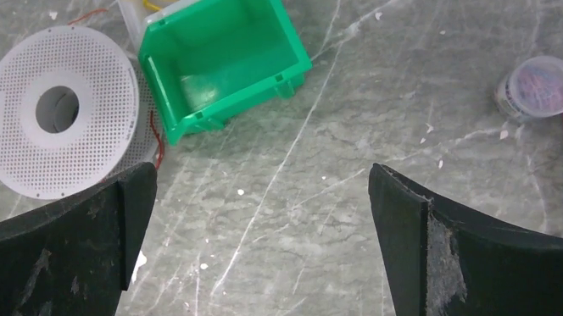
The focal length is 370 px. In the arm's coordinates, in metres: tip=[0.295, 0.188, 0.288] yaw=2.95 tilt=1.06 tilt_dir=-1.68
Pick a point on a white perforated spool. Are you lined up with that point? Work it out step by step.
White perforated spool: pixel (47, 164)
Where the gripper would land if lowered straight down: (307, 188)
Gap right in the picture ≈ -0.279 m
Gap up in the picture ≈ 0.025 m
Picture right, in the arm's axes = (cos(yaw), sin(yaw)) = (cos(2.95), sin(2.95)) = (-0.982, 0.190)
Picture up, in the arm's axes = (-sin(yaw), cos(yaw)) = (-0.190, -0.982)
Move = gap right · picture right + gap up · picture up = -0.279 · (-0.982, 0.190) + 0.025 · (-0.190, -0.982) = (0.269, -0.078) m
Goal = tip + move = (0.295, 0.188) + (0.269, -0.078) = (0.564, 0.110) m
Length of the move = √(0.269² + (-0.078)²) = 0.280 m
Lined up (within 0.02 m)? 0.280 ≥ 0.02, so no
